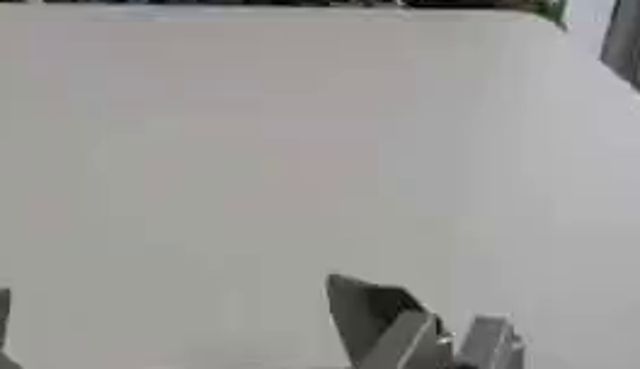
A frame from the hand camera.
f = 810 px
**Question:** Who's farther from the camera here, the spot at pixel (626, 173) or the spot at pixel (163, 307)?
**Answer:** the spot at pixel (626, 173)

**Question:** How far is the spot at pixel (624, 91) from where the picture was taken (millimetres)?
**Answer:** 589 mm

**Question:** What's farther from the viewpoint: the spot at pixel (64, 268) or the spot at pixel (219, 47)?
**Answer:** the spot at pixel (219, 47)

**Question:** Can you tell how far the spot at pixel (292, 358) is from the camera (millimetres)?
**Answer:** 328 mm

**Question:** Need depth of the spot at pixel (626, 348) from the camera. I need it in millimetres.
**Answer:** 364 mm

